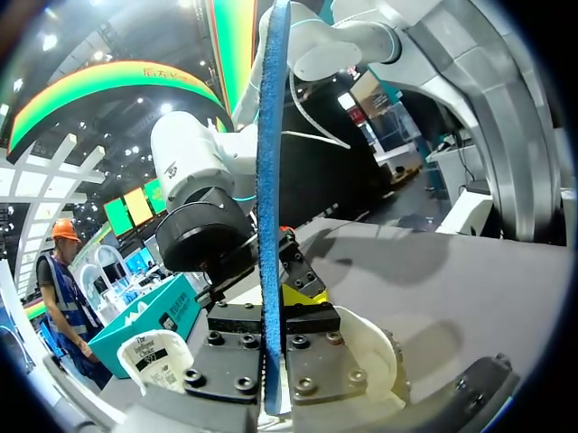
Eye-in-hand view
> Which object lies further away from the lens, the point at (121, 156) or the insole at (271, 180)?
The point at (121, 156) is further.
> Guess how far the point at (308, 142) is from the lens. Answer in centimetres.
Looks like 242 centimetres.
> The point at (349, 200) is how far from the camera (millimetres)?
Estimated at 2642 millimetres.
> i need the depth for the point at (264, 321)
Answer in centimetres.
Roughly 8 centimetres from the viewpoint.
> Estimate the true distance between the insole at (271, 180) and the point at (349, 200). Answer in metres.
Best guess: 2.76 metres.
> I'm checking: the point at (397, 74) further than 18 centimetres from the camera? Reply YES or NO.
YES
